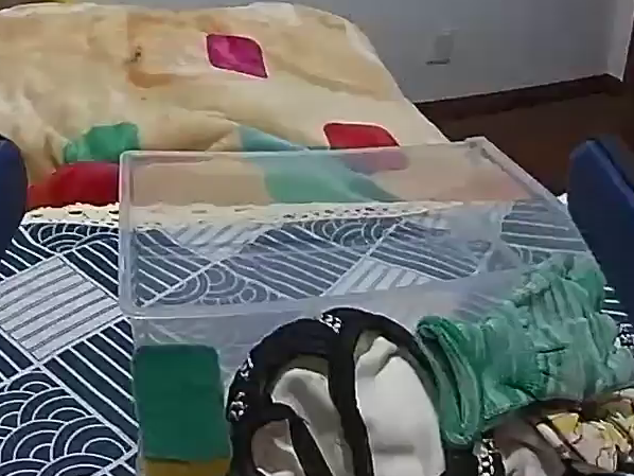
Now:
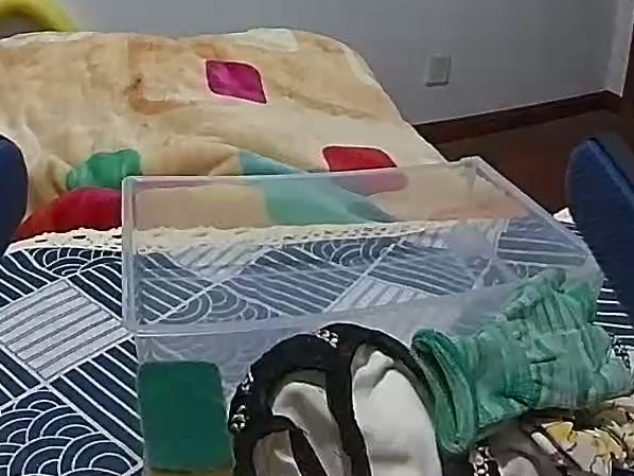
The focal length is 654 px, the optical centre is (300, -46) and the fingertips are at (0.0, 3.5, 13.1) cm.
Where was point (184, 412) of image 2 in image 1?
[180, 399]
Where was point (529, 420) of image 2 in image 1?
[535, 411]
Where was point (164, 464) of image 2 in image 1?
[160, 453]
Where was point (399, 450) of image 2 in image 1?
[401, 440]
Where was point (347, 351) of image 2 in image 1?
[350, 337]
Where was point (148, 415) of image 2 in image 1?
[144, 399]
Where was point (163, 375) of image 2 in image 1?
[160, 360]
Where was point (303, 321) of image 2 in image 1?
[304, 305]
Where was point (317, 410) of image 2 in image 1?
[318, 398]
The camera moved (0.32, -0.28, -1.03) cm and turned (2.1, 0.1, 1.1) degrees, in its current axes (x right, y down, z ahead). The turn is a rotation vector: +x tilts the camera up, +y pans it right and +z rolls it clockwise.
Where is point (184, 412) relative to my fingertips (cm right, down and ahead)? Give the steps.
In image 1: (180, 399)
Lens distortion: too large to triangulate
Estimated depth ≈ 21.0 cm
Right of the camera ≈ -4.6 cm
Down from the camera ≈ 18.2 cm
Offset = (right, down, depth) − fingertips = (-4.6, 18.2, 21.0) − (0.0, 3.5, 13.1) = (-4.6, 14.7, 7.9) cm
If I closed now, would that point be between the fingertips? no
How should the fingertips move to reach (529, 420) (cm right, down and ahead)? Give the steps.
In image 1: (535, 411)
Lens distortion: too large to triangulate
Estimated depth ≈ 21.7 cm
Right of the camera ≈ 9.9 cm
Down from the camera ≈ 20.2 cm
Offset = (right, down, depth) − fingertips = (9.9, 20.2, 21.7) − (0.0, 3.5, 13.1) = (9.9, 16.7, 8.6) cm
If I closed now, would that point be between the fingertips? no
